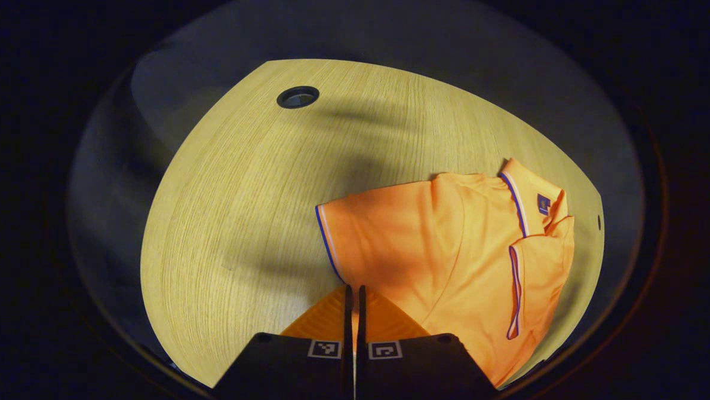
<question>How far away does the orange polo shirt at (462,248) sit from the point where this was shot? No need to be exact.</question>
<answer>16 centimetres</answer>
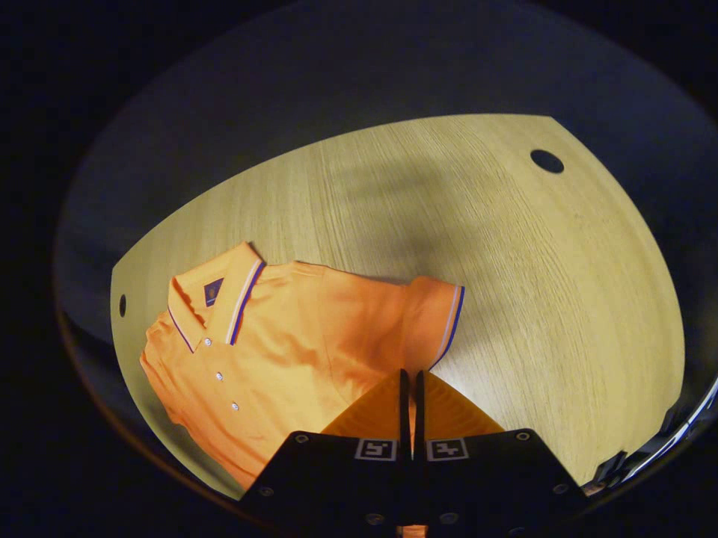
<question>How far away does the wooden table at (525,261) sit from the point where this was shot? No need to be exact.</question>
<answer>19 centimetres</answer>
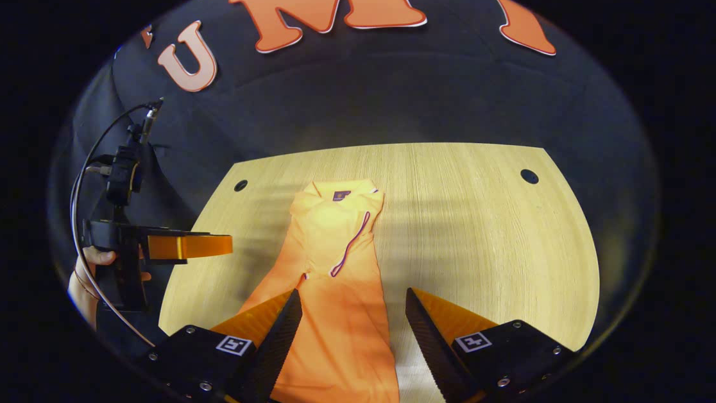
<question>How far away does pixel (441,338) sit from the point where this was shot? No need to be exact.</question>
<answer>7 centimetres</answer>
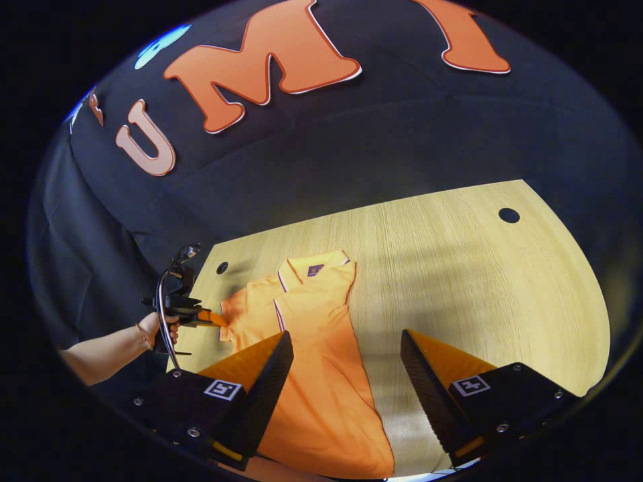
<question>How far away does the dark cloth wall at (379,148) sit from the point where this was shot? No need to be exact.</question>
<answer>41 centimetres</answer>
